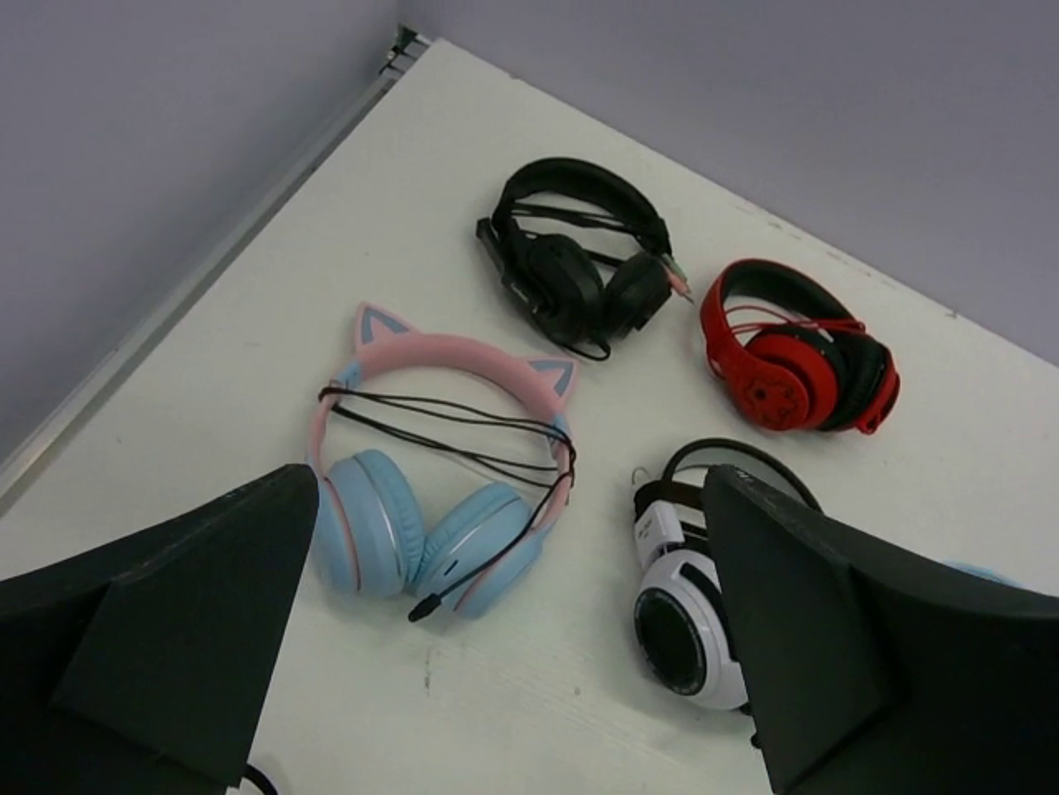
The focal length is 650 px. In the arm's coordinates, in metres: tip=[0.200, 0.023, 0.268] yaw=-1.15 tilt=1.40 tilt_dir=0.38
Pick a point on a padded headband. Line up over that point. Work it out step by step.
Padded headband: pixel (399, 351)
Where the gripper would land: (401, 656)
Gap right in the image ≈ -0.024 m
Gap up in the image ≈ 0.204 m
Image right, in the arm's axes = (cos(yaw), sin(yaw)) = (cos(-1.15), sin(-1.15)) = (0.408, -0.913)
Image up, in the arm's axes = (-sin(yaw), cos(yaw)) = (0.913, 0.408)
Move = gap right · image right + gap up · image up = -0.024 · (0.408, -0.913) + 0.204 · (0.913, 0.408) = (0.176, 0.105) m
Target = tip + move = (0.200, 0.023) + (0.176, 0.105) = (0.376, 0.128) m
Length of the move = √(0.176² + 0.105²) = 0.205 m
Lined up already (within 0.02 m)? 0.205 ≥ 0.02, so no
